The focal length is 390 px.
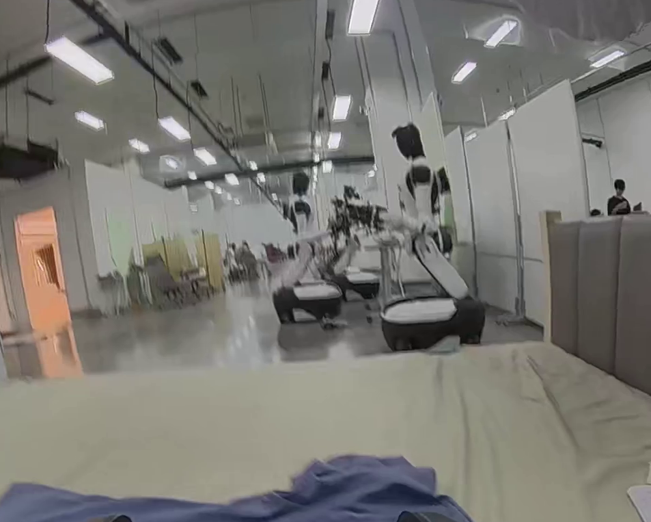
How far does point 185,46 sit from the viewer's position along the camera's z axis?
6895 millimetres

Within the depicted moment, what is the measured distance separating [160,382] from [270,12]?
7206mm

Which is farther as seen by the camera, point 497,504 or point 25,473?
point 25,473

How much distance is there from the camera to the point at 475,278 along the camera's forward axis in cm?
428.6

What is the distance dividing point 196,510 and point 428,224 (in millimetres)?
2338

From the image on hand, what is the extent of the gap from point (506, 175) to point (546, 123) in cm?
85.1

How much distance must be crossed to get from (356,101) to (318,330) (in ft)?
18.349

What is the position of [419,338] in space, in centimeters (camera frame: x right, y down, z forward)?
(62.8, 48.8, 251.5)

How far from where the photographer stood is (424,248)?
2653 millimetres

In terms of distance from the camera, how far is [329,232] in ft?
13.233

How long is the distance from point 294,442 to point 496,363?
583 mm

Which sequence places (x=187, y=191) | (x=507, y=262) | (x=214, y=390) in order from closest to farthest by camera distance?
(x=214, y=390) < (x=507, y=262) < (x=187, y=191)

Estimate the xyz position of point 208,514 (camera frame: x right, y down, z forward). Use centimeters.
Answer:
(-13.2, 29.3, 37.2)

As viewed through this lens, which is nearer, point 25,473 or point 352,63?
point 25,473

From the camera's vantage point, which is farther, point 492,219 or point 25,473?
point 492,219

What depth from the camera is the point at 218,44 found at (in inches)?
279.00

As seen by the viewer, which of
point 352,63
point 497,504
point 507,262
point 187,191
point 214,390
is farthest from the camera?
point 187,191

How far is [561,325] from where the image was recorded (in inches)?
38.01

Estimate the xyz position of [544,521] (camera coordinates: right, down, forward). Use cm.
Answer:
(26.4, 27.0, 33.2)

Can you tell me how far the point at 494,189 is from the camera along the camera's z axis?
143.87 inches

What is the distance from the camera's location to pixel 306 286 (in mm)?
4196

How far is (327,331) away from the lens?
3690 millimetres

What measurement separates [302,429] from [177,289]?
712.5 centimetres
